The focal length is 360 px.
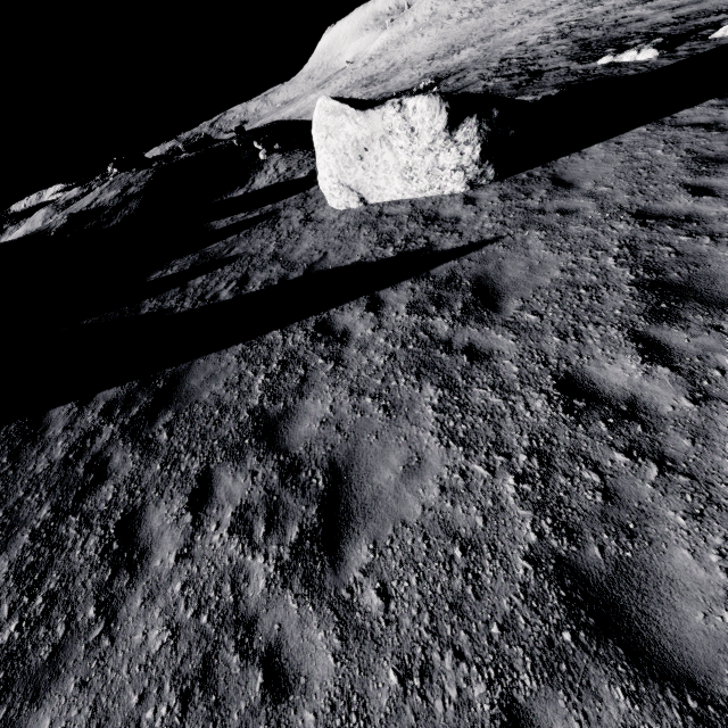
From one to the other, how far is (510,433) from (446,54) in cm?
5098

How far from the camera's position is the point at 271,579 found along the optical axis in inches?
146

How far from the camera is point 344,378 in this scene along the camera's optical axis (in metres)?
5.52

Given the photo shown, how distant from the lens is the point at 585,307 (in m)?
5.06

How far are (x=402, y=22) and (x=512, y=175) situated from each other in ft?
285

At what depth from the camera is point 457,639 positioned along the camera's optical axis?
9.62ft

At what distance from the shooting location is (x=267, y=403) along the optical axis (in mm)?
5629

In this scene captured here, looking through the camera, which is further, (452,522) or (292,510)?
(292,510)

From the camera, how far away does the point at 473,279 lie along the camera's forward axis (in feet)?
20.7

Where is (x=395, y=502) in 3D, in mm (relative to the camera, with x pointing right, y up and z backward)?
(335, -1481, -3900)

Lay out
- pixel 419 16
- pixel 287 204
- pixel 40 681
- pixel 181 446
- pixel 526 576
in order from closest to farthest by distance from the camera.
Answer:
pixel 526 576
pixel 40 681
pixel 181 446
pixel 287 204
pixel 419 16

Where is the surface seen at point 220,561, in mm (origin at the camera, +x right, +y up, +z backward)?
(-1592, -2184, -4027)

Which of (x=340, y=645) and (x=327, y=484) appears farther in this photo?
(x=327, y=484)

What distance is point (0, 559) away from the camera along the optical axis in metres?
4.93

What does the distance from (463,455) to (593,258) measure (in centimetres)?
406

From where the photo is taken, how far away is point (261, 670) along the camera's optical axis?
3.19 meters

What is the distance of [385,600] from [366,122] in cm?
968

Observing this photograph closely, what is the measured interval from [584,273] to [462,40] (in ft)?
170

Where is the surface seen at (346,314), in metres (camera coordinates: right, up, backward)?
(-0.33, 0.91, -6.72)

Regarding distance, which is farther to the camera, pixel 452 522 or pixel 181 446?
pixel 181 446

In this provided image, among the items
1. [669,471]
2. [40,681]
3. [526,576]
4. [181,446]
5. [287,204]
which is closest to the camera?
[526,576]

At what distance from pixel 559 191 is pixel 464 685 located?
8.48 meters

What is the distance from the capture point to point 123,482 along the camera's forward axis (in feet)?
17.3
